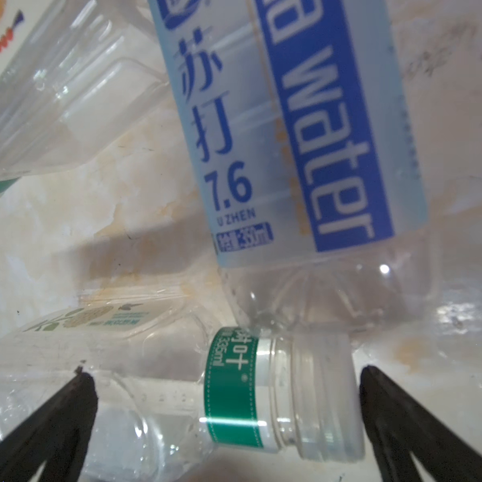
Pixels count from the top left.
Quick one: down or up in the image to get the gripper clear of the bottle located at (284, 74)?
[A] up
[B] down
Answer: B
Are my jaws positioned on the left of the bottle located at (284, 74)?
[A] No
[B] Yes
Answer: B
